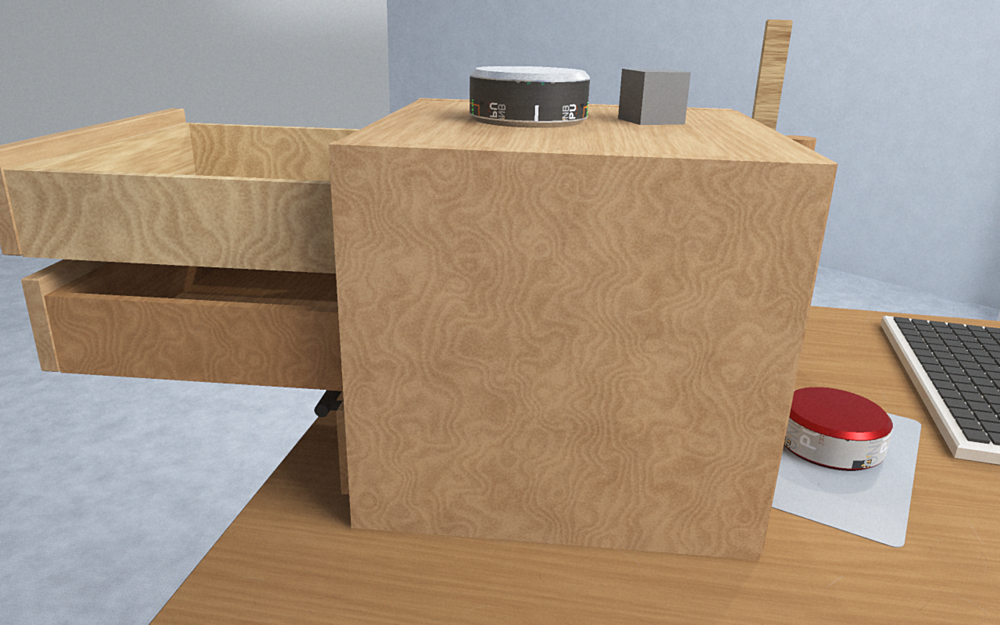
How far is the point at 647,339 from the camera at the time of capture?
0.435m

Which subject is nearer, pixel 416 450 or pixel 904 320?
pixel 416 450

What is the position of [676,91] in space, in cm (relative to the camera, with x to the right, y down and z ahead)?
(12.6, -15.7, 52.4)

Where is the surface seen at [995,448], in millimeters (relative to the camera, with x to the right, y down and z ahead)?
(402, 110, 597)

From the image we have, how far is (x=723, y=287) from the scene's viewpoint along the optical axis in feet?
1.375

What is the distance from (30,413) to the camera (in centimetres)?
213.4

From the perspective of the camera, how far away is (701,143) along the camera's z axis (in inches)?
17.74

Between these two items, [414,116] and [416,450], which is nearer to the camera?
[416,450]

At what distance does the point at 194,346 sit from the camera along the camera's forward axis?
0.486 m

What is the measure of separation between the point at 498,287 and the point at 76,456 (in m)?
1.911

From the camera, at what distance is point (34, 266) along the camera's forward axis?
3356 mm

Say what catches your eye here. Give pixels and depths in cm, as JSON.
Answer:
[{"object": "block", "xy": [654, 96], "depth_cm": 52.0}]

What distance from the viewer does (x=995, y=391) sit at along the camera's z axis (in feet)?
2.253

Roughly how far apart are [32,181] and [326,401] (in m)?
0.241

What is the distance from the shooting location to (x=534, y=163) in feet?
1.322

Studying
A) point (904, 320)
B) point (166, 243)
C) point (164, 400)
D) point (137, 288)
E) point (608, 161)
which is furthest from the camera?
point (164, 400)

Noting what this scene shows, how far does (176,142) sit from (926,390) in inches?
28.30

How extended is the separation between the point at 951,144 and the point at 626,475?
130.95 inches
